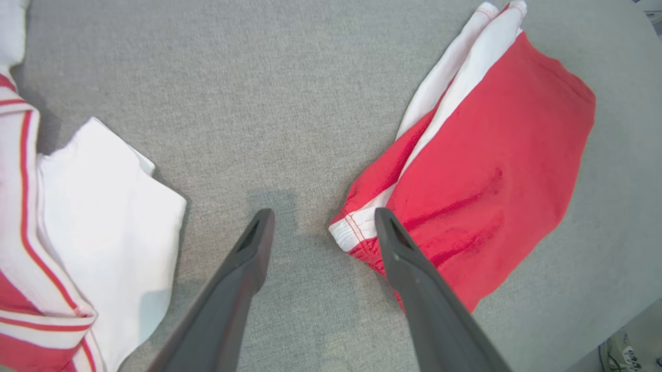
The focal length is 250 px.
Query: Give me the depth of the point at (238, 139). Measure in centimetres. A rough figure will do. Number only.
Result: 19
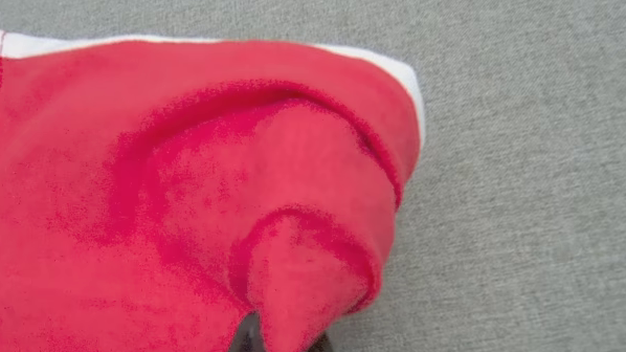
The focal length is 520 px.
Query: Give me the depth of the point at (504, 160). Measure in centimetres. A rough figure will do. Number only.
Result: 17
